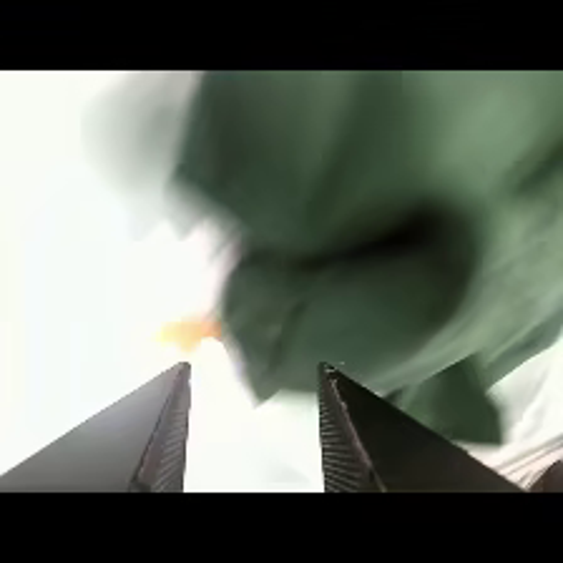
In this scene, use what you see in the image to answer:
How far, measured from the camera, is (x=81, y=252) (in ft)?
0.69

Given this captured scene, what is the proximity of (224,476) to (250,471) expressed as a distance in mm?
17

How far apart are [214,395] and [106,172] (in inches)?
4.83

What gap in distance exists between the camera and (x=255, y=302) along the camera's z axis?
0.27m

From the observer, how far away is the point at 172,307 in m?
0.25

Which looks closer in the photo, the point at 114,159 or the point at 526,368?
the point at 114,159

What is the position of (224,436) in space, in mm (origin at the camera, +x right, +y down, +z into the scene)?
(-19, 72, 299)

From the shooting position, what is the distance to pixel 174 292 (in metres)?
0.24

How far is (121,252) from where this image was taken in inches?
8.68

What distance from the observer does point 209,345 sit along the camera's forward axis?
0.27 meters

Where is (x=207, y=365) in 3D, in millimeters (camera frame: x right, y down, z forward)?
(-25, 33, 272)

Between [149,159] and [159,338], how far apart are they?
0.242 feet

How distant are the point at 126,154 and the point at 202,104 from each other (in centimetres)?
3.1

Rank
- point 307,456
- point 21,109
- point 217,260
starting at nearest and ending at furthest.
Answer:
point 21,109
point 217,260
point 307,456

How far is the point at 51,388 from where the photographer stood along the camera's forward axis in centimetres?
22.3

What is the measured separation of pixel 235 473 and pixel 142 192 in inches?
6.61

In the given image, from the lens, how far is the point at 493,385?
19.62 inches

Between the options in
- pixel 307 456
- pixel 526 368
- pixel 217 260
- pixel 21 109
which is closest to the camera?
pixel 21 109

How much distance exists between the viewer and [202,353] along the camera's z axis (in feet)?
0.87

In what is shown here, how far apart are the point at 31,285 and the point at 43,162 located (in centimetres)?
4.2

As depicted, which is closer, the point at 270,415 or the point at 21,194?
the point at 21,194

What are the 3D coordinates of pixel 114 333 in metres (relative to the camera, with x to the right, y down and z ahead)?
(-0.057, 0.016, 0.233)

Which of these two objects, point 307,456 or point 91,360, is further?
point 307,456
